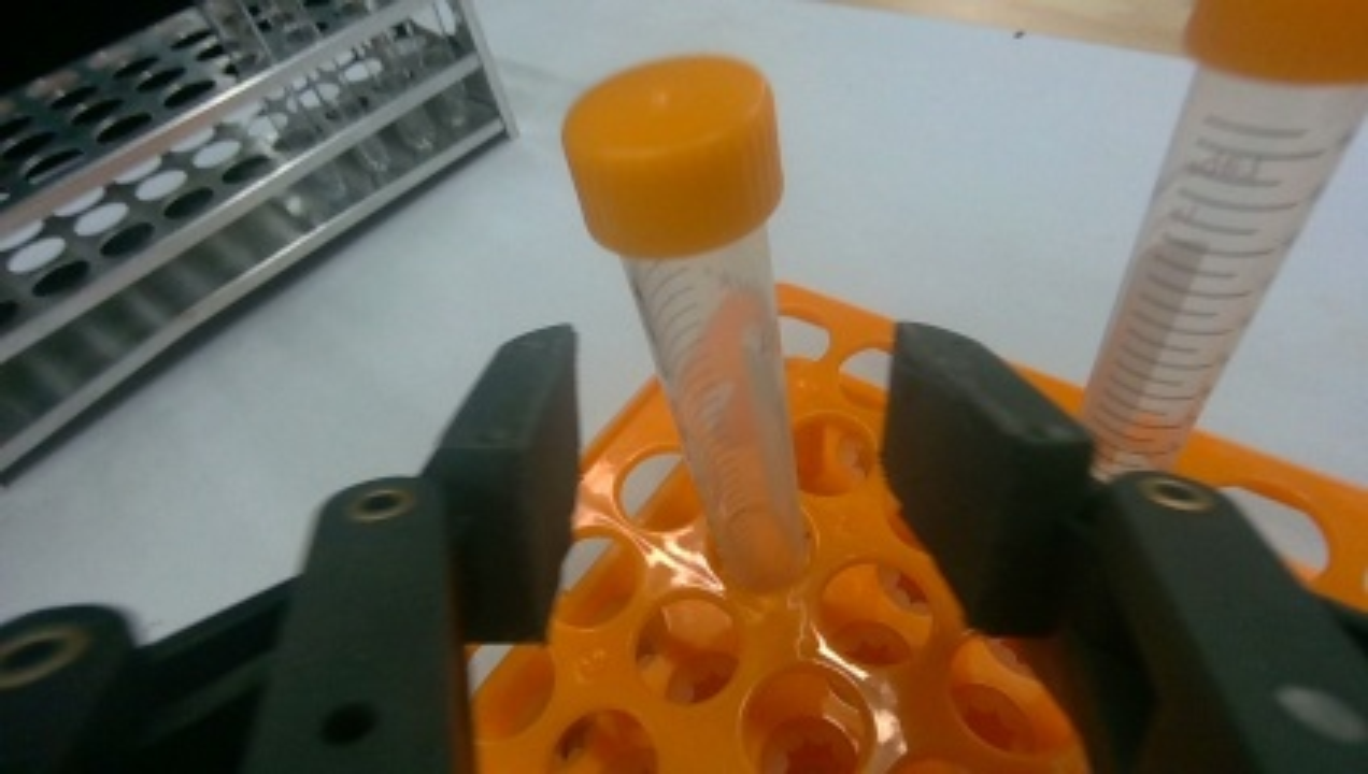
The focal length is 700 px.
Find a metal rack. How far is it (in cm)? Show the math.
Pixel: (233, 182)
Endpoints: (110, 49), (265, 283)
Size in pixels = √((265 - 110)² + (283 - 49)²) = 281 px
Real size ≈ 11.0 cm
Distance = focal length · real size / size in pixels = 700 · 11.0 / 281 = 27.4 cm
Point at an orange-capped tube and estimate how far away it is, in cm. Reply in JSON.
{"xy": [672, 137], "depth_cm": 6.3}
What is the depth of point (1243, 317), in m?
0.092
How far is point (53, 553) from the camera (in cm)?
21.5
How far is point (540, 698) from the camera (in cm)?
11.9
